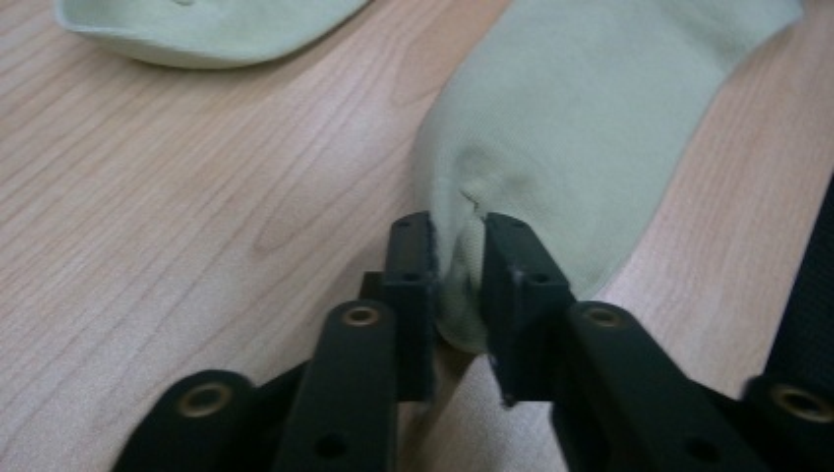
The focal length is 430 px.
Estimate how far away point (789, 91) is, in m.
0.150
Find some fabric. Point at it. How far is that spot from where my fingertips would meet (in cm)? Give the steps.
Where the fingertips would meet: pixel (453, 264), depth ≈ 11.4 cm
Fabric: pixel (559, 122), depth ≈ 12.7 cm
Forward = object depth − fingertip depth = 12.7 − 11.4 = 1.3 cm
Right of the fingertips ≈ 3.3 cm
Down from the fingertips ≈ -4.1 cm
Total distance = √(forward² + right² + down²) = √(1.3² + 3.3² + (-4.1)²) = 5.4 cm
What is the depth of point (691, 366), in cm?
11.1
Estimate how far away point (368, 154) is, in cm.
12.3
